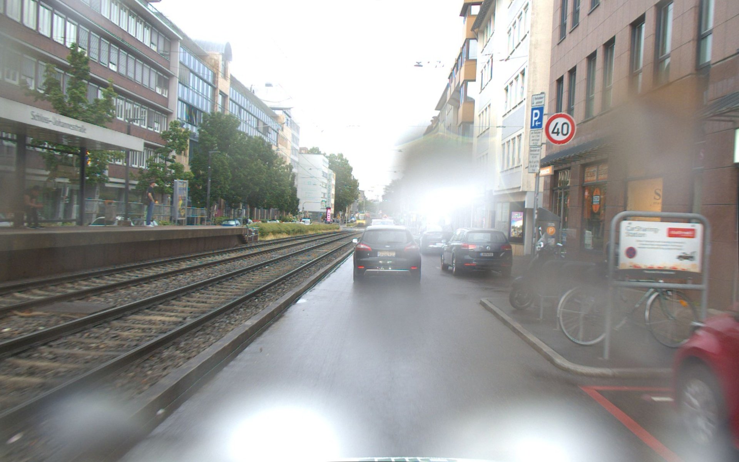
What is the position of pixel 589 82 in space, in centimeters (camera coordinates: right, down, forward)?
(695, -450, 2020)

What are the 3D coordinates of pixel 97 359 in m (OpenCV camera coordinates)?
(-3.24, 1.47, 7.26)

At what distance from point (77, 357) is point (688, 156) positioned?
472 inches

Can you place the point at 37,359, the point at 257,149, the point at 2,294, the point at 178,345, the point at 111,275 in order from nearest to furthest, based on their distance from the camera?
the point at 37,359 → the point at 178,345 → the point at 2,294 → the point at 111,275 → the point at 257,149

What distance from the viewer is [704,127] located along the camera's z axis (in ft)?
42.1

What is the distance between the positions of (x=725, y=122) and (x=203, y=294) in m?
10.9

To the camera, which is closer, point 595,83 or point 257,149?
point 595,83

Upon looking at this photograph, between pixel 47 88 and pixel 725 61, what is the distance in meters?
33.7

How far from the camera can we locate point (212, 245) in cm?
3109

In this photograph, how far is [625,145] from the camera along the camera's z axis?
53.0ft

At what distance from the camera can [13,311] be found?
9.65 m

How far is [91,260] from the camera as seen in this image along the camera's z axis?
18292 mm

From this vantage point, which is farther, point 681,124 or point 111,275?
point 111,275

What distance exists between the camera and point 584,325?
7.80 meters

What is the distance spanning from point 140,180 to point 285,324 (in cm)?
4183

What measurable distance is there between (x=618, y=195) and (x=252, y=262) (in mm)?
12408

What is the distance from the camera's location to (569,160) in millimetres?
21228

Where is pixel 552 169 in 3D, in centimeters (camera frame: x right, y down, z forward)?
(606, -187, 2129)

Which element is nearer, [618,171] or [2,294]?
[2,294]

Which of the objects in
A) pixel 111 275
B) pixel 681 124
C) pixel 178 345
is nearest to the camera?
pixel 178 345

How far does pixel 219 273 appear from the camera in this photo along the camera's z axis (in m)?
18.0

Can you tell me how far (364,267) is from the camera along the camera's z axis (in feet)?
50.8

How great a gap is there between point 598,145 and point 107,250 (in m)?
14.7
